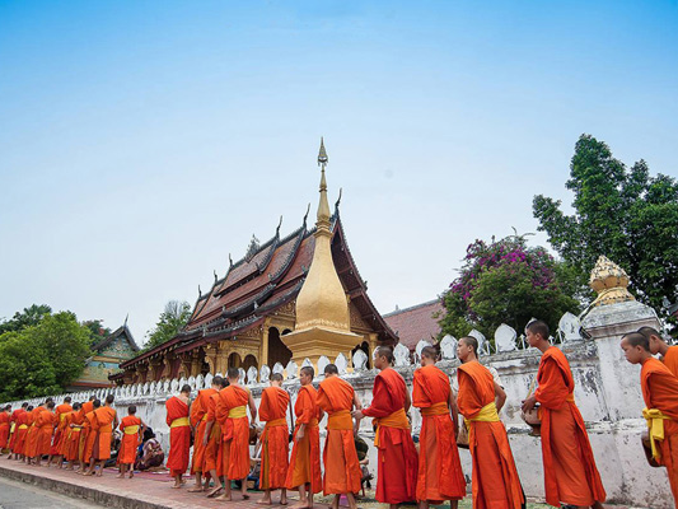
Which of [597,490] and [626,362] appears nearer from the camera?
[597,490]

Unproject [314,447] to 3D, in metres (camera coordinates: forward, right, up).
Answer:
(4.51, -0.24, -1.93)

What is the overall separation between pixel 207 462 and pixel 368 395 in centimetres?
217

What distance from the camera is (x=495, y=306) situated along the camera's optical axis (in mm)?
13526

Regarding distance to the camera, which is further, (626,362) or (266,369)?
(266,369)

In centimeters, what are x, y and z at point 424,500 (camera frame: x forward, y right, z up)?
(337, 64, -184)

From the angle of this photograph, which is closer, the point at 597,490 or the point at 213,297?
the point at 597,490

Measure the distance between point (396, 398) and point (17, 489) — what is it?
7.22 metres

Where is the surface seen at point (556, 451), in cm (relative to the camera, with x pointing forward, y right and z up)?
(296, 142, -129)

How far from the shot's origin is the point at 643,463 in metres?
3.20

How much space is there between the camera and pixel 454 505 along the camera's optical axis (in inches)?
131

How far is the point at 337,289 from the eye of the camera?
237 inches

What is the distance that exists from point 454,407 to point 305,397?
1.49 metres

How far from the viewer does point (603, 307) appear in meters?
3.61

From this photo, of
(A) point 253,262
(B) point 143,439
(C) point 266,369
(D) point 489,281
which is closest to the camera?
(C) point 266,369

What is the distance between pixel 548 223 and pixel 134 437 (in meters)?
13.1

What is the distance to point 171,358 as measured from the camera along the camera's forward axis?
56.5 ft

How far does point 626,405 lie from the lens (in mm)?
3347

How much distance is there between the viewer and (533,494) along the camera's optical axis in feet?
12.5

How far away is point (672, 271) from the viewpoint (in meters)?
12.1

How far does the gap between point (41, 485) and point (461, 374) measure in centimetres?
802

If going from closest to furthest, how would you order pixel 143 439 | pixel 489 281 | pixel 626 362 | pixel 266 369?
pixel 626 362 → pixel 266 369 → pixel 143 439 → pixel 489 281

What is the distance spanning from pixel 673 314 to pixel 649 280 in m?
3.08
